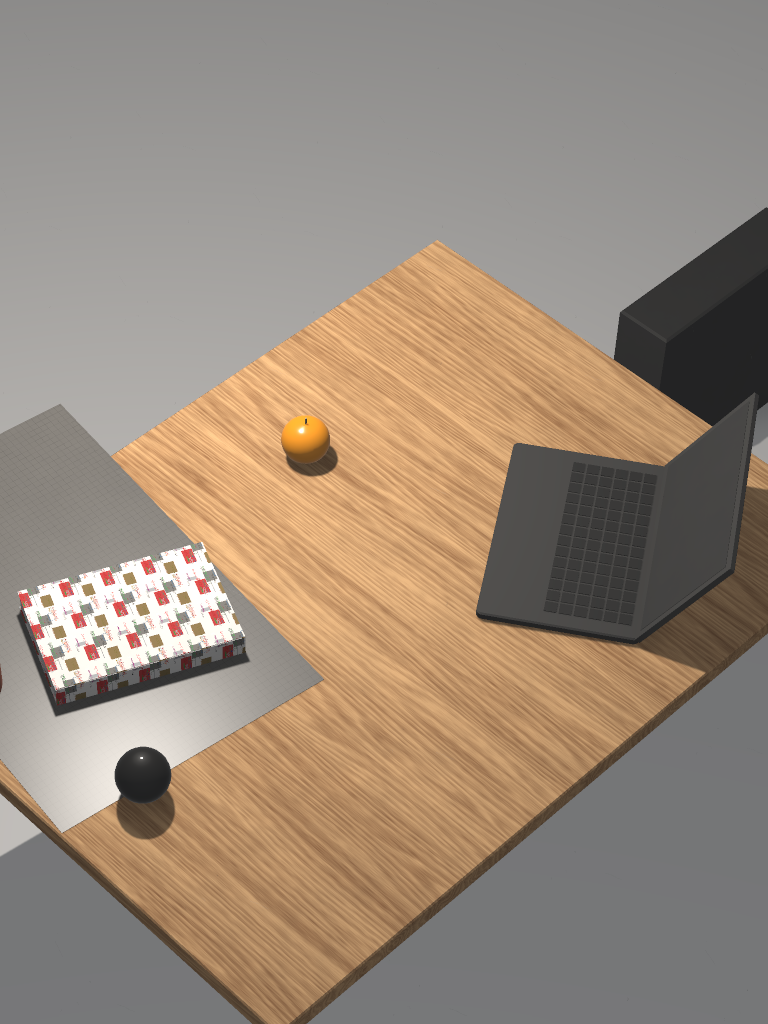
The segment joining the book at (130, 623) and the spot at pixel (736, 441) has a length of 0.80 m.
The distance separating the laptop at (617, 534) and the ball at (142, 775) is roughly 0.73 m.
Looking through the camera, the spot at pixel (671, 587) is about 3.22 m away.
